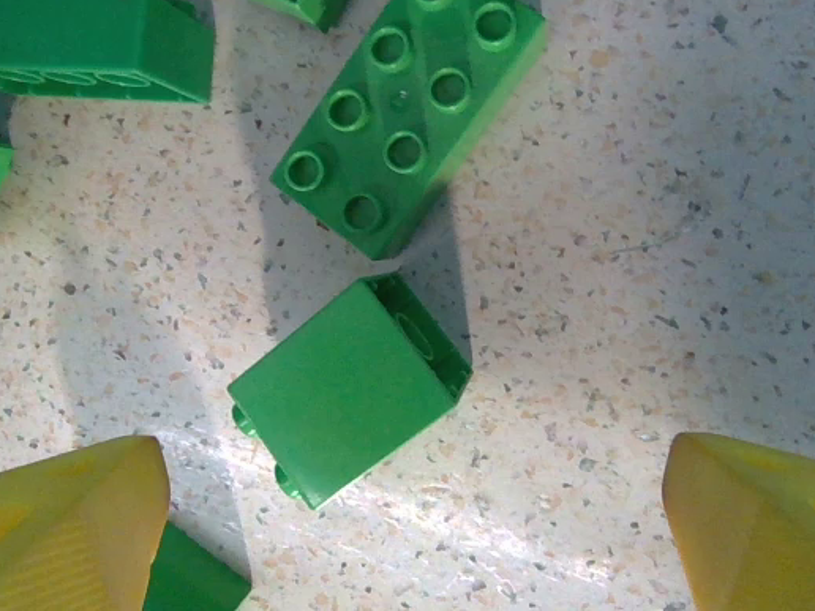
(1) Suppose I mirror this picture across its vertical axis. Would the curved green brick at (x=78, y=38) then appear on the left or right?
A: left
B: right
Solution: B
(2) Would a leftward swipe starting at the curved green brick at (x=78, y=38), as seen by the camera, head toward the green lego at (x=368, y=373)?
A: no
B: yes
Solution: A
